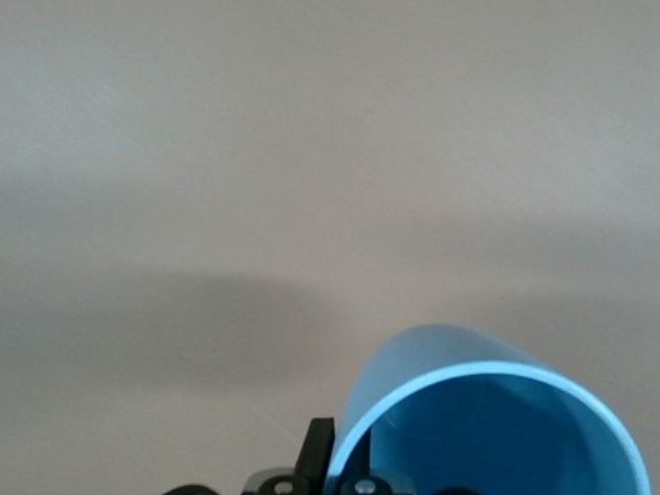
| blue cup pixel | (512, 461) |
